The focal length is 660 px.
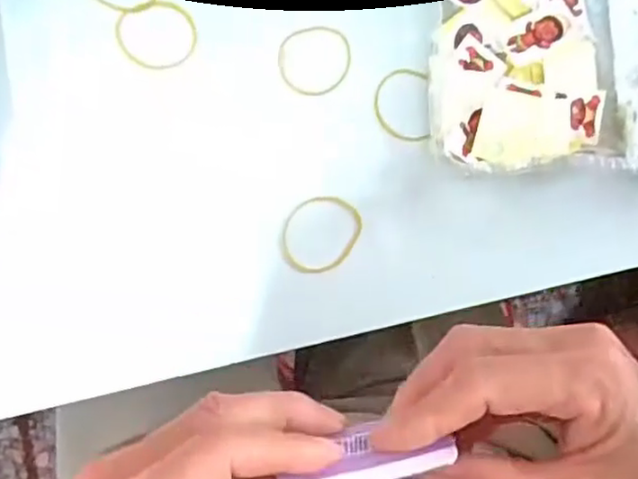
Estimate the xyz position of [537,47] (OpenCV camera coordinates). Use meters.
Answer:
(0.122, -0.108, 0.371)

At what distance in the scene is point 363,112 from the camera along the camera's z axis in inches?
15.12

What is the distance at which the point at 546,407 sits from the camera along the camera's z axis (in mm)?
224

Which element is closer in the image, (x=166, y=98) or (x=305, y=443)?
(x=305, y=443)

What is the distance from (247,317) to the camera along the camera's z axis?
376 millimetres

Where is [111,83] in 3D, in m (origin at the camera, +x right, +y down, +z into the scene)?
(-0.120, -0.090, 0.375)

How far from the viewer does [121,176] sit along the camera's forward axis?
380 millimetres

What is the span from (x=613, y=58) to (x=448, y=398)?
0.260 meters

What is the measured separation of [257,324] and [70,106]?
0.539 ft

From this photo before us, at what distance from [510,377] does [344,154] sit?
0.193 m

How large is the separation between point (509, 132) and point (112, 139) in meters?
0.225

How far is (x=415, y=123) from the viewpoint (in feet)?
1.242

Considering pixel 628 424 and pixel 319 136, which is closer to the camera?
pixel 628 424

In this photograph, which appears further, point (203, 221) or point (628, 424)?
point (203, 221)

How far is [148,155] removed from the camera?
1.256 feet

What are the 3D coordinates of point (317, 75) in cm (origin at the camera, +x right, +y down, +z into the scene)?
(-0.1, -9.6, 38.2)

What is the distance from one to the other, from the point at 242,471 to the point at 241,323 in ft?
0.538

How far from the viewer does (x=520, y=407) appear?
0.736ft

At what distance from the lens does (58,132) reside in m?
0.372

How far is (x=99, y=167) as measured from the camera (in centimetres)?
37.9

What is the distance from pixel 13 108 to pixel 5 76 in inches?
0.73
